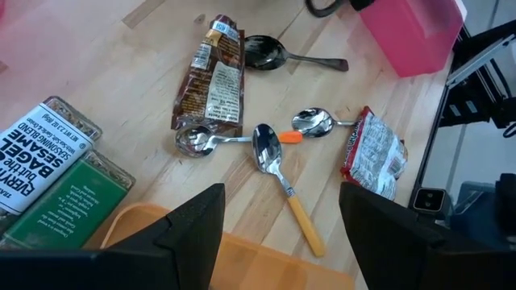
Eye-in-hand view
Query: If this camera image were flipped horizontally twice, which side of the seasoning jar would the brown wrapped bar be on: left or right?
Result: Right.
Query: In a horizontally flipped, selfie-style version of this photo, is the seasoning jar on the left or right?
Result: Right.
Query: Moving at the same steady speed straight from the camera, which could the gripper reach last, the seasoning jar or the brown wrapped bar?
Result: The brown wrapped bar.
Query: If you rotated this photo by 180 degrees, would the brown wrapped bar be the higher of the two, compared with the seasoning jar?
Result: No.
Query: To come at the brown wrapped bar from its side facing the gripper, should you approach it from its right or left, in the camera's view?
Result: Right.
Query: Suppose the picture is drawn on a screen starting at its bottom row. Which shows up first, the seasoning jar or the brown wrapped bar?
Result: The seasoning jar.
